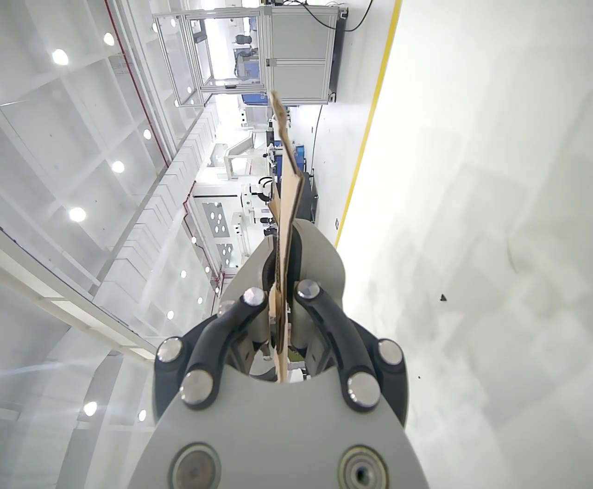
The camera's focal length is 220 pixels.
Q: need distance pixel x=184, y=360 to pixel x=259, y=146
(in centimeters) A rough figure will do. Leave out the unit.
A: 781
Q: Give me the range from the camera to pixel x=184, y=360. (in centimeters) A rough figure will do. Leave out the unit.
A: 7
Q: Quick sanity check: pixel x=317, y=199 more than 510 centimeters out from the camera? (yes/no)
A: No.
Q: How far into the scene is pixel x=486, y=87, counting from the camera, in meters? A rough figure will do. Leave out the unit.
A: 0.16
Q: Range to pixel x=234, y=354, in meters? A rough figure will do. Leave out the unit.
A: 0.07
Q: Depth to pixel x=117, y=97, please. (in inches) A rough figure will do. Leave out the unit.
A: 181
